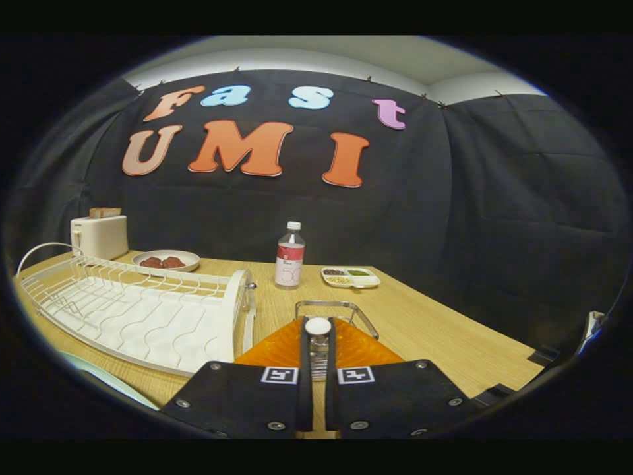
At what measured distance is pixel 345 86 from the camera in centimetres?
69.4

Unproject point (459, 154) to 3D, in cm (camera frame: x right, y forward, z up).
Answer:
(66.8, 77.7, 45.2)

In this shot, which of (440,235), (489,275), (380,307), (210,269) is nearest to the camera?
(380,307)

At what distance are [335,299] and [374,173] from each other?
0.570 m

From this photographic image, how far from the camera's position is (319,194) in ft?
2.457

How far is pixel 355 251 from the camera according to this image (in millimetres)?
811

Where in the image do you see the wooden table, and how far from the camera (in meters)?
(445, 330), 0.333 meters

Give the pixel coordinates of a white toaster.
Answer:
(99, 236)

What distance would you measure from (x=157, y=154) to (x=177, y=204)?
0.863ft

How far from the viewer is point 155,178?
61.6 cm

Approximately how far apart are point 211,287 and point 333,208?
51.2 cm

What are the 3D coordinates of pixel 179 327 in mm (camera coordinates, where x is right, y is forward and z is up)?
(-207, 252, -154)

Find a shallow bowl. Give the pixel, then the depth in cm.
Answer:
(167, 260), 51.1 cm

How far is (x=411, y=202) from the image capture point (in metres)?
0.823

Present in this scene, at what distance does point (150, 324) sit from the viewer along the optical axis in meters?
0.231

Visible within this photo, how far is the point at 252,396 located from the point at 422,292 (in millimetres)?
1036

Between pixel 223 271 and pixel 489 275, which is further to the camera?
pixel 489 275

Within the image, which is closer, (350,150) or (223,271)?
(223,271)

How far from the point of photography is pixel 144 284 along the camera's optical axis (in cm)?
35.6

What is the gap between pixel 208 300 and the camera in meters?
0.356
